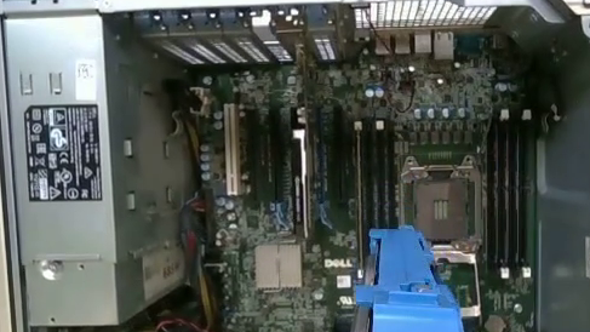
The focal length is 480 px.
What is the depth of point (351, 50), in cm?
44.4
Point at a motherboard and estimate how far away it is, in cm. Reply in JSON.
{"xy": [309, 205], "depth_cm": 39.7}
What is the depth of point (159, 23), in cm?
34.5
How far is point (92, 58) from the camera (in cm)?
31.4
